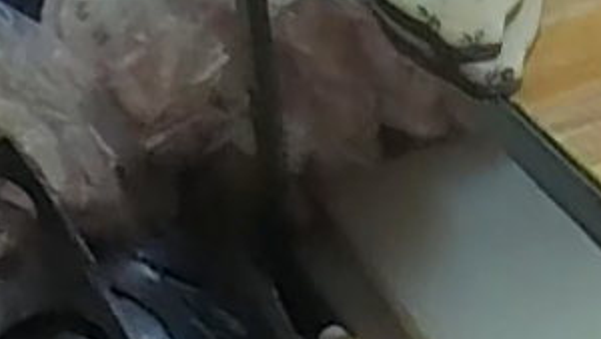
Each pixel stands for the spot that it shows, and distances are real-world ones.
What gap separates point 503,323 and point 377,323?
0.433 ft

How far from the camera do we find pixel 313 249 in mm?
1134

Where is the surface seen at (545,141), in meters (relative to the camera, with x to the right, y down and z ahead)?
(0.128, -0.014, 0.578)

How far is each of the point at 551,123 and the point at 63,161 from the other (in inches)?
20.02

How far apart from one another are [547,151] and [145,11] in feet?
2.049

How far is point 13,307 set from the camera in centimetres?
86.9

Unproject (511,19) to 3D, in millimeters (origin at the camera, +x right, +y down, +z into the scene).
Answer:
(114, -81, 596)

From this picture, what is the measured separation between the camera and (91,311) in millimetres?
883

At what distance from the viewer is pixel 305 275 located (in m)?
1.121

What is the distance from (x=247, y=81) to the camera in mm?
1064

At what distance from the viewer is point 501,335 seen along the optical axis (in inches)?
40.86

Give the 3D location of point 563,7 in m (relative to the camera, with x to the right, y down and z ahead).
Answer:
(0.162, -0.100, 0.679)

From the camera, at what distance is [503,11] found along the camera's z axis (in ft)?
1.951

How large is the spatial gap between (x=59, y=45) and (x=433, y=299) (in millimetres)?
426

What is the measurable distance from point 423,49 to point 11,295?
1.355 ft

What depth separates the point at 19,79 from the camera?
0.983m

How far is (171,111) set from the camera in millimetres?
1079
